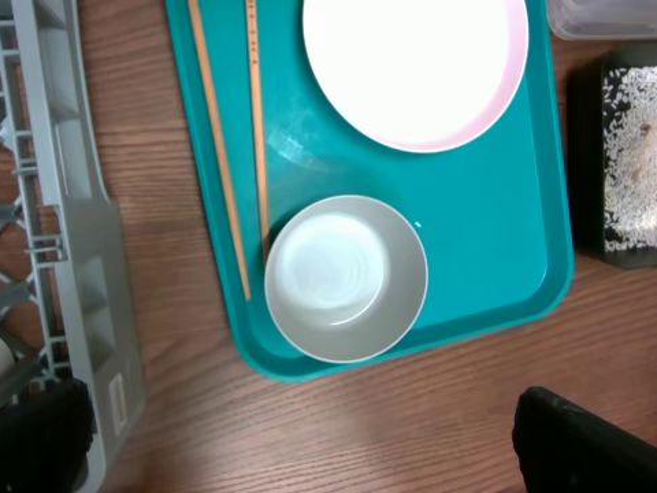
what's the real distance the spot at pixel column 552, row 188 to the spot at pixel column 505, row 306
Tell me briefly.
Roughly 4.4 inches.
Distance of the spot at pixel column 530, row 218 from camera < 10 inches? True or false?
false
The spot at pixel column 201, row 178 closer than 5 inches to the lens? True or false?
false
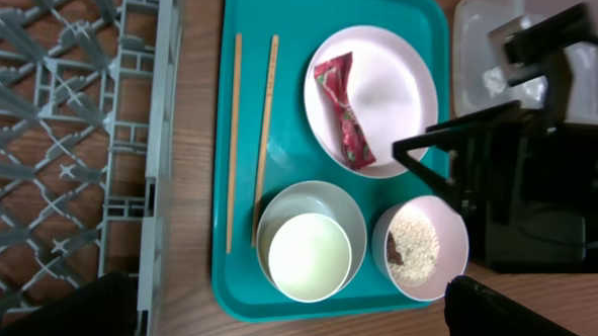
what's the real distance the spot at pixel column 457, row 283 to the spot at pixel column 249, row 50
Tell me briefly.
Roughly 13.4 inches.
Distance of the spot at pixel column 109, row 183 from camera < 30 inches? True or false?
true
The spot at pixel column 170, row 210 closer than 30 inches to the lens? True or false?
true
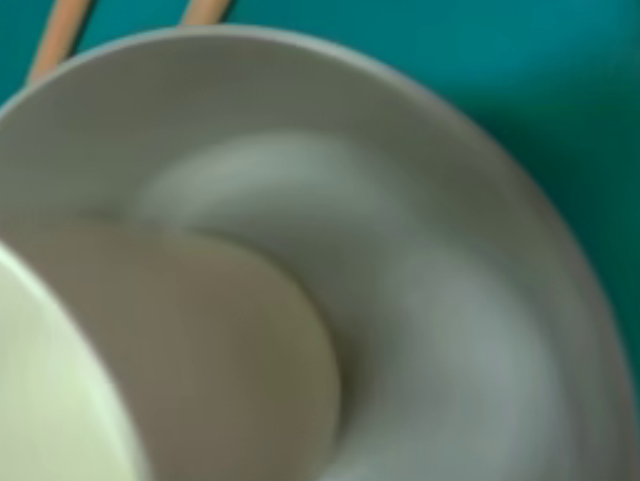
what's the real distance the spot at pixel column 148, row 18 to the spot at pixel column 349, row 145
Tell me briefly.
Roughly 2.1 inches.
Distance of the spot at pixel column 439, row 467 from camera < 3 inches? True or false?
false
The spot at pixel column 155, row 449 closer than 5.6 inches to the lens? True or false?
true
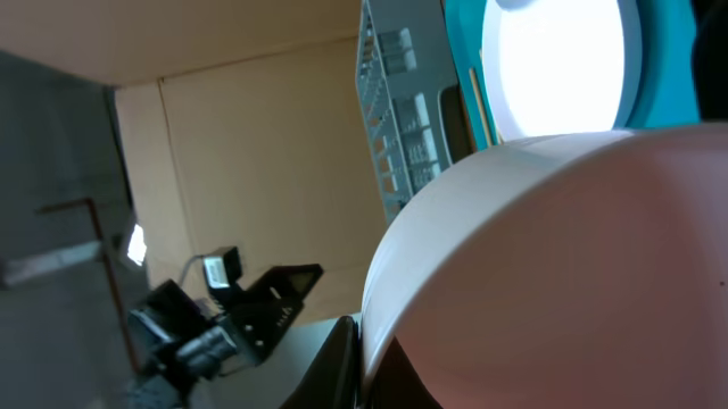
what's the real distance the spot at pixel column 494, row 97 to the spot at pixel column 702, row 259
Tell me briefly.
Roughly 11.6 inches.
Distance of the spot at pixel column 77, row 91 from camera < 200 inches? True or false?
true
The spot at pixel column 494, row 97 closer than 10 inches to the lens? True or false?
false
